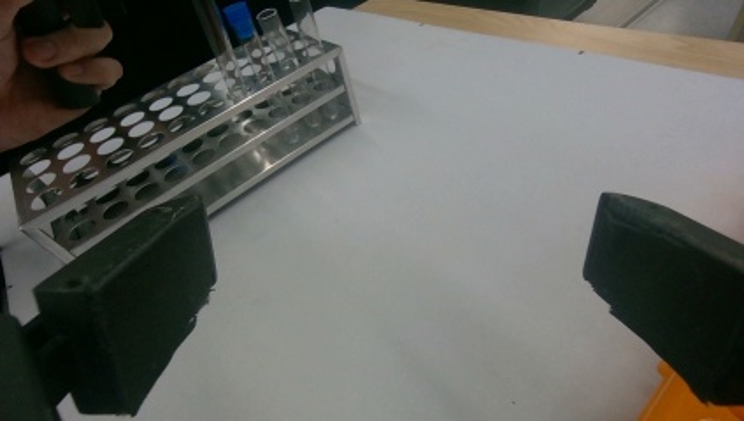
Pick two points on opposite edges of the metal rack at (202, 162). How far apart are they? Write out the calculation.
Real span ≈ 24.2 cm
Edges: (24, 232), (345, 68)
Apparent span = sqrt((345 - 24)^2 + (232 - 68)^2) = 360 px
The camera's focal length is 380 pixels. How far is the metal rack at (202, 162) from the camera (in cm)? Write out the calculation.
Depth = focal length * real span / apparent span = 380 * 24.2 / 360 = 25.5 cm
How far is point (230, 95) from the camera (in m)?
0.280
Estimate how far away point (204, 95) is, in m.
0.288
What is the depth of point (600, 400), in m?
0.164
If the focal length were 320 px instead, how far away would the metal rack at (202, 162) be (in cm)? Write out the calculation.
Depth = focal length * real span / apparent span = 320 * 24.2 / 360 = 21.5 cm
